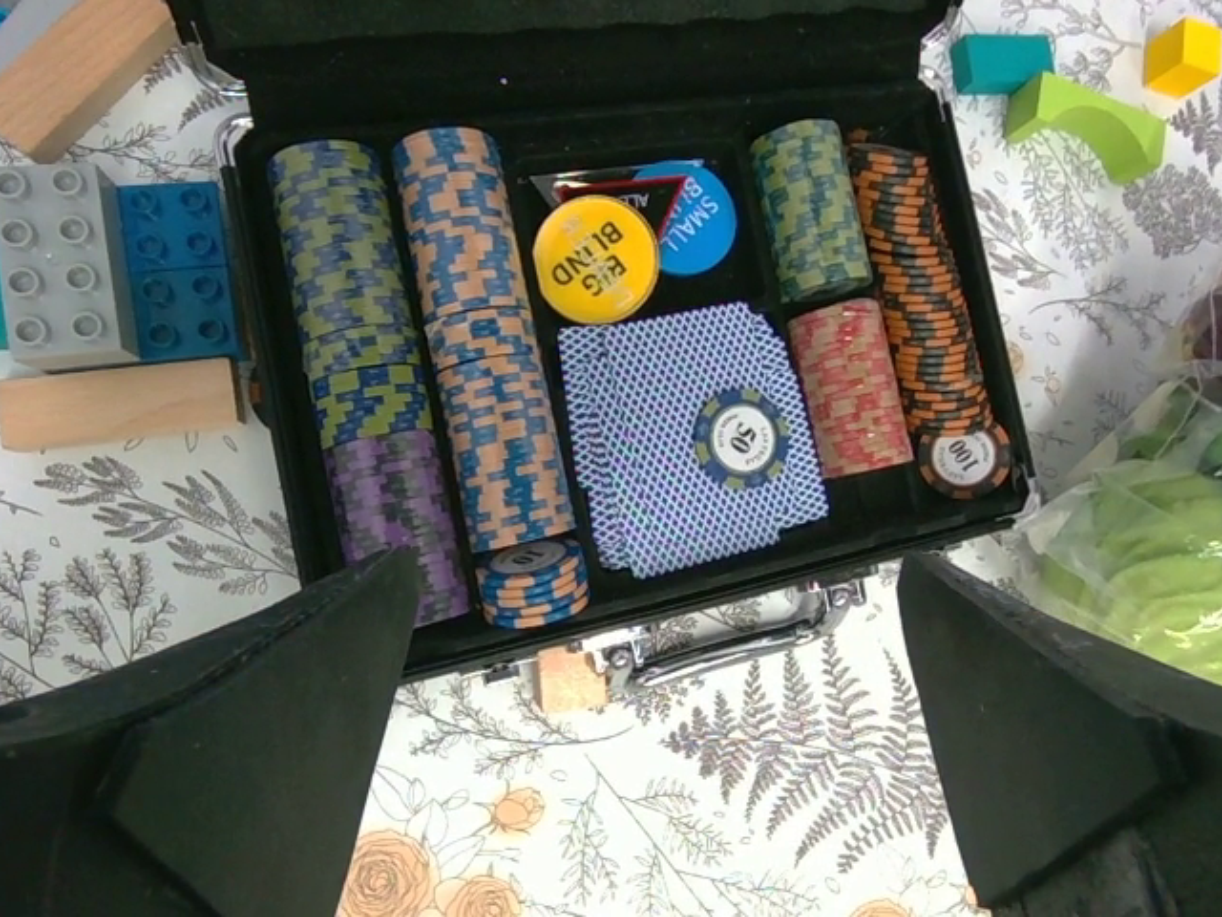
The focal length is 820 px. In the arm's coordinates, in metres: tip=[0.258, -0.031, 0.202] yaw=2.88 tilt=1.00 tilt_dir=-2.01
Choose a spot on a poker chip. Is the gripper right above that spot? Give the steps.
Poker chip: at (800, 167)
Where the gripper would land: (546, 561)
Error right in the image: about 0.099 m
Error up in the image: about 0.158 m
Image right, in the arm's axes = (cos(yaw), sin(yaw)) = (cos(2.88), sin(2.88)) = (-0.966, 0.259)
Image up, in the arm's axes = (-sin(yaw), cos(yaw)) = (-0.259, -0.966)
Move = error right * image right + error up * image up = 0.099 * (-0.966, 0.259) + 0.158 * (-0.259, -0.966) = (-0.137, -0.127) m
New position = tip + move = (0.258, -0.031) + (-0.137, -0.127) = (0.121, -0.158) m
Distance to move = sqrt((-0.137)^2 + (-0.127)^2) = 0.187 m
Lined up (within 0.02 m)? 0.187 >= 0.02, so no
